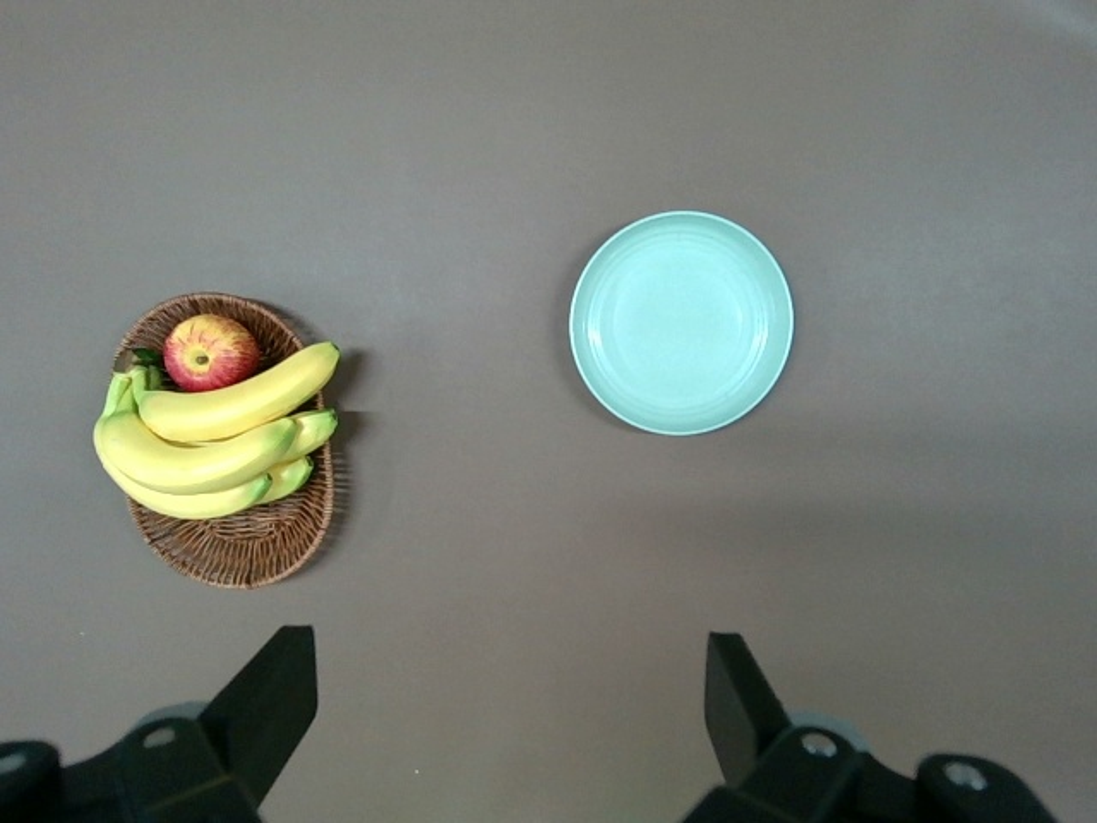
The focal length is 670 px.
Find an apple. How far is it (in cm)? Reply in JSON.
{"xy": [211, 352], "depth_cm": 57.0}
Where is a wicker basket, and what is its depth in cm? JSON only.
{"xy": [242, 534], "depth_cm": 65.4}
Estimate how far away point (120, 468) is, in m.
0.559
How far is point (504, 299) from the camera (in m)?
0.623
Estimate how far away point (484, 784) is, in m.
0.684
